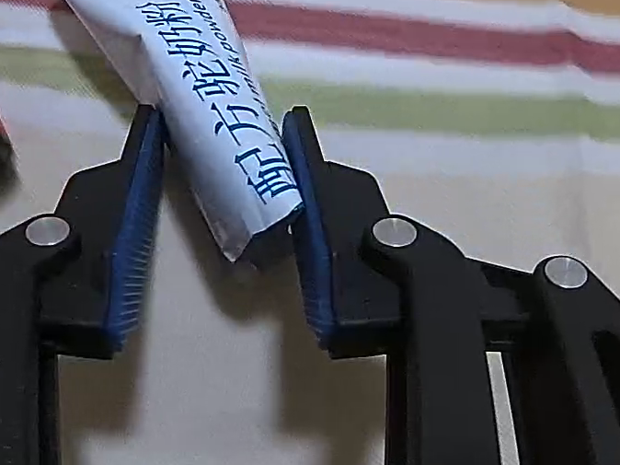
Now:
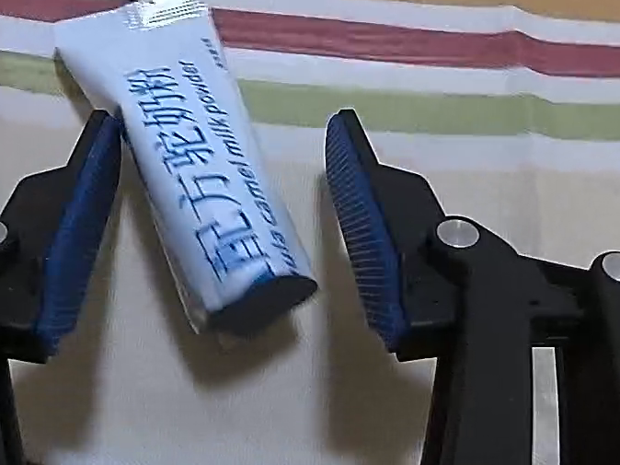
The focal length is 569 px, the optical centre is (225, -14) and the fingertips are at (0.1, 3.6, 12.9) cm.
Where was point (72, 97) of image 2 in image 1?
[108, 96]
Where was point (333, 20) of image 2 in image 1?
[376, 15]
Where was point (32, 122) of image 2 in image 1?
[62, 124]
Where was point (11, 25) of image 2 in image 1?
[35, 16]
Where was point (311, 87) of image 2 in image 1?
[359, 87]
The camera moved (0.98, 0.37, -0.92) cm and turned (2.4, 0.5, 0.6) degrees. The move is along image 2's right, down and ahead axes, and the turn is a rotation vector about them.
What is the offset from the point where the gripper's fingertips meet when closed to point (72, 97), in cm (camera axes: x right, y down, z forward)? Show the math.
Same point in image 1: (108, 96)
Lens distortion: too large to triangulate
Depth by eye ≈ 14.3 cm
Right of the camera ≈ -4.0 cm
Down from the camera ≈ 2.9 cm
From the fingertips = (right, down, depth) - fingertips = (-4.0, 2.9, 14.3) - (0.1, 3.6, 12.9) = (-4.1, -0.7, 1.4) cm
Between the fingers? no
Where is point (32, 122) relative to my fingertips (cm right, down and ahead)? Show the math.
Same point in image 1: (62, 124)
Lens distortion: too large to triangulate
Depth by eye ≈ 13.8 cm
Right of the camera ≈ -5.0 cm
Down from the camera ≈ 3.5 cm
From the fingertips = (right, down, depth) - fingertips = (-5.0, 3.5, 13.8) - (0.1, 3.6, 12.9) = (-5.1, -0.1, 0.9) cm
Between the fingers? no
